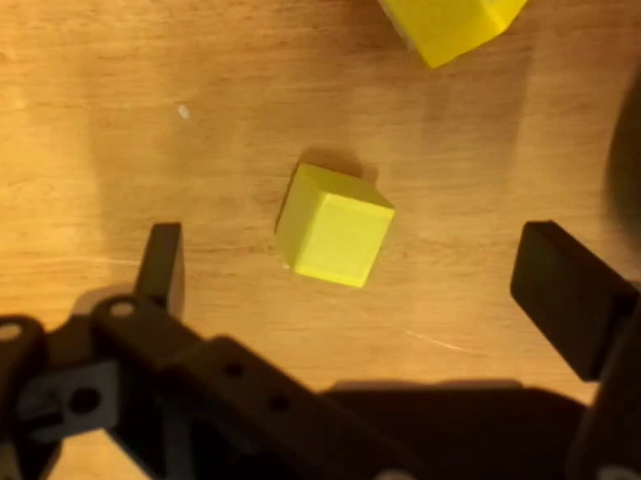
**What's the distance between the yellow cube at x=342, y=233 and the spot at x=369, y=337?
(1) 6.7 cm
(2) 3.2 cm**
(1)

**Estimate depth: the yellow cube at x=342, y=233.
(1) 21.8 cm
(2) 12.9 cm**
(1)

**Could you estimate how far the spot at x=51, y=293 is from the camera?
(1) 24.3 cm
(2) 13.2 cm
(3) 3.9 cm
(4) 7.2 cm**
(1)

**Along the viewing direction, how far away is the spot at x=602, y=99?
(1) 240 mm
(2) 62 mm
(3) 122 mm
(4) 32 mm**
(1)

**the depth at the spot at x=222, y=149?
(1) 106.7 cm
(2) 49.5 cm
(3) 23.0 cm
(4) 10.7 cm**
(3)

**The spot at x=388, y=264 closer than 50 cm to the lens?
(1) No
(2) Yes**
(2)

